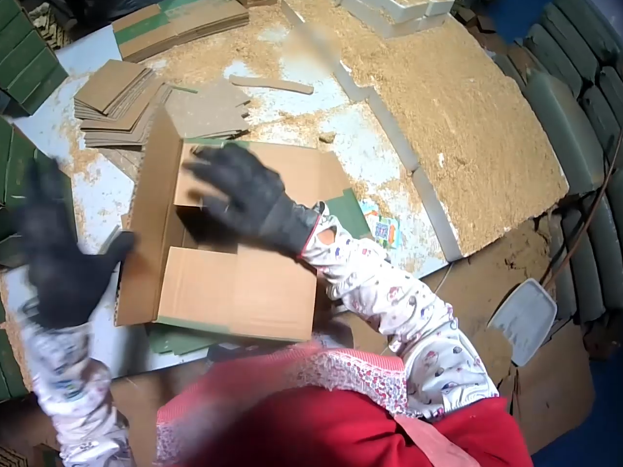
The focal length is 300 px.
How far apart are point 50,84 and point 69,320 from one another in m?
0.980

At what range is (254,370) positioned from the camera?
0.292m

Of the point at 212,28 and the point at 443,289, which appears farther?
the point at 443,289

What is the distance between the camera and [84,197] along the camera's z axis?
0.591 m

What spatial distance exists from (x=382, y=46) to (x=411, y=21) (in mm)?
175

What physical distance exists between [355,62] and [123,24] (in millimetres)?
793

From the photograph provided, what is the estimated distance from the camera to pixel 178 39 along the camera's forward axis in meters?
0.724

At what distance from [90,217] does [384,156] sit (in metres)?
0.760

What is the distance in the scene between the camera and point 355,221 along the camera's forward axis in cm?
59.0

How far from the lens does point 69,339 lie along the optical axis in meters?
0.165

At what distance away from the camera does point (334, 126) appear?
0.743m

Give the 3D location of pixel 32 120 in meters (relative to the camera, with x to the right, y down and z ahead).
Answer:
(-0.879, -0.403, 0.608)

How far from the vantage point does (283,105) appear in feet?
2.426

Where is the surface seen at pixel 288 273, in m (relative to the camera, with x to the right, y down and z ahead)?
(-0.027, 0.047, 0.354)

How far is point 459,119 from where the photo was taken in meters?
0.759

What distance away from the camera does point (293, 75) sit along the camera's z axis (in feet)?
2.545

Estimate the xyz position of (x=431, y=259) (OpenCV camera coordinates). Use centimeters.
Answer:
(30.1, 6.1, 69.9)

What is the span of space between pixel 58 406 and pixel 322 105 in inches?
32.46

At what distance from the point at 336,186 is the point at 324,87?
14.54 inches
